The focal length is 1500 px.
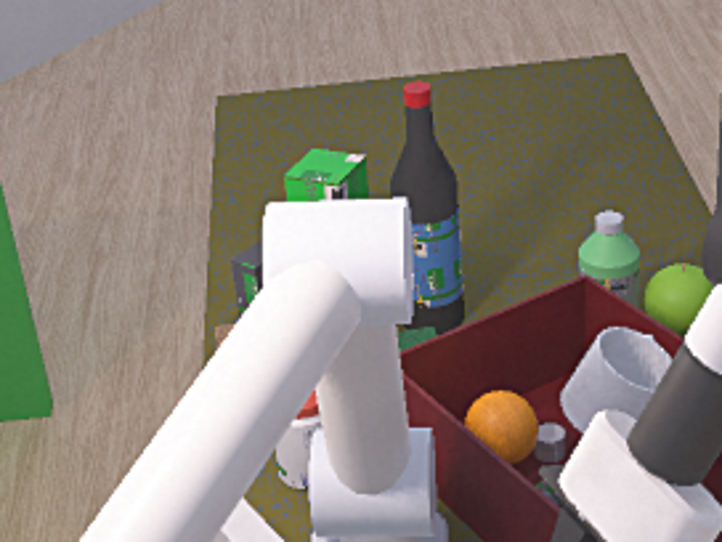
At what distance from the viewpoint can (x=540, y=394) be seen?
164.6 centimetres

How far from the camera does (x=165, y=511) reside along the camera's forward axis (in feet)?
3.309

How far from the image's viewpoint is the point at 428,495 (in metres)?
1.339

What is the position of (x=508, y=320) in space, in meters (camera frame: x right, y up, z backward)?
(0.155, -0.052, -1.587)

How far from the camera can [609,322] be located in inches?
63.41

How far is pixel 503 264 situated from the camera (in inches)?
74.31

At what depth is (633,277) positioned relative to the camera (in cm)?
169.0

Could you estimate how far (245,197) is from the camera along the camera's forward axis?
2094 millimetres

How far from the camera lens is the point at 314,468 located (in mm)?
1355

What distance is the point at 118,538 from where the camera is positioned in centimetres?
99.4
